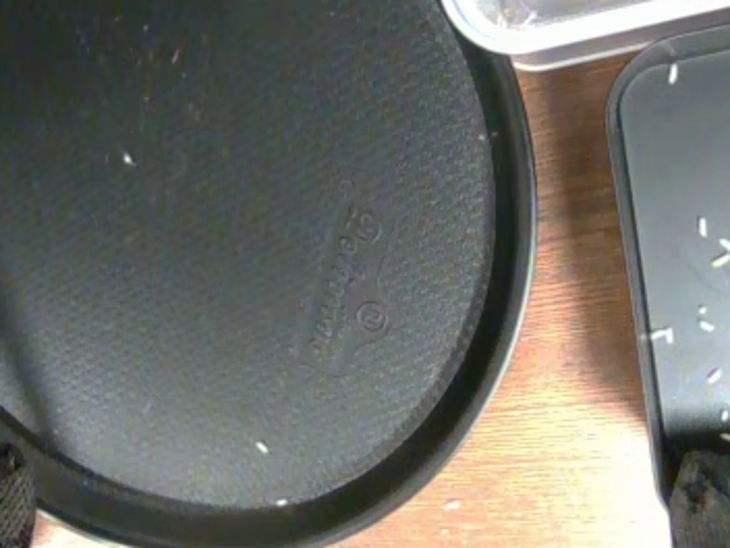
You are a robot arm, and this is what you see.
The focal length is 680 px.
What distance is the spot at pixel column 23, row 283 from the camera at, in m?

about 0.350 meters

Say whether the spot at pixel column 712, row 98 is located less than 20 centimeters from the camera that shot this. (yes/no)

no

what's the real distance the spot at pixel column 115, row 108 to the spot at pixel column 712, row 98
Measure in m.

about 0.254 meters

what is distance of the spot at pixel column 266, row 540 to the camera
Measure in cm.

about 34.2 centimeters

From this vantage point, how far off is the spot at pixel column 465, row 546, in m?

about 0.336 meters

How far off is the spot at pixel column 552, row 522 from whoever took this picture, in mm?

about 320 millimeters

